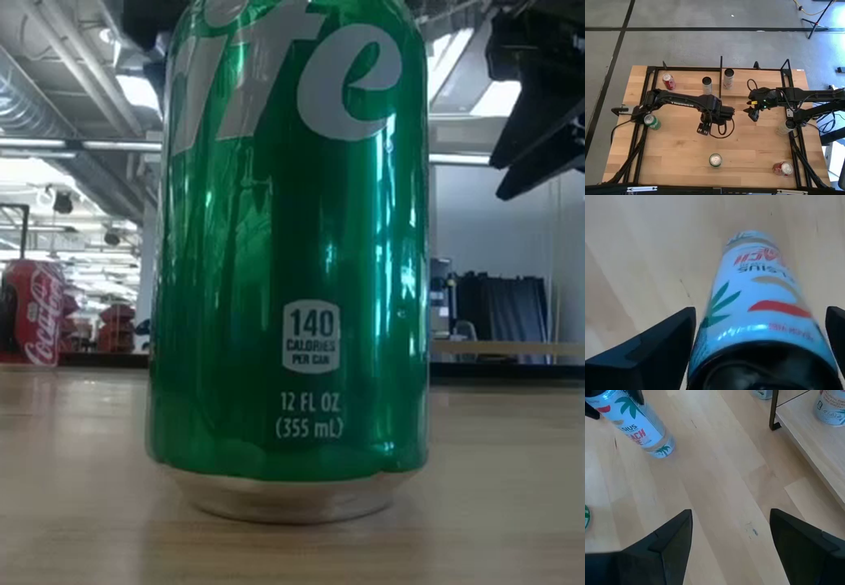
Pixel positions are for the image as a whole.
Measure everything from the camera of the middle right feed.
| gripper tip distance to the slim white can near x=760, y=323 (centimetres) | 4 |
